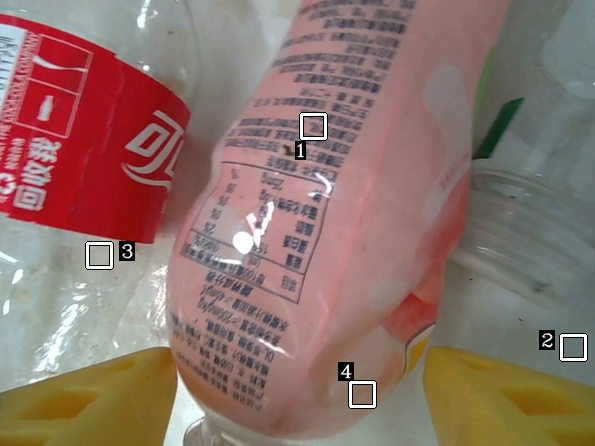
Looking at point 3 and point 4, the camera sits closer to point 4.
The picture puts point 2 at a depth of 12 cm.
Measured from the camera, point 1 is 7 cm away.
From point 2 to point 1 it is 12 cm.
